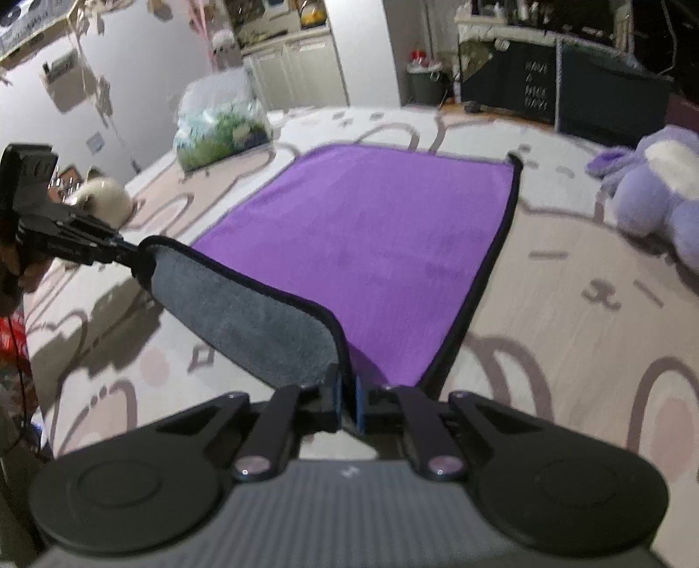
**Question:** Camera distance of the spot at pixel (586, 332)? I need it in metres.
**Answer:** 0.183 m

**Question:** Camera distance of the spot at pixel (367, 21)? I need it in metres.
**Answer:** 1.520 m

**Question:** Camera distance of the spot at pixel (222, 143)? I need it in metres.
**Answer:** 0.493 m

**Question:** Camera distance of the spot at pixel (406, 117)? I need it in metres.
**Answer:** 0.480 m

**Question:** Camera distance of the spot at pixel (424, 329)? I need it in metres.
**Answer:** 0.213 m

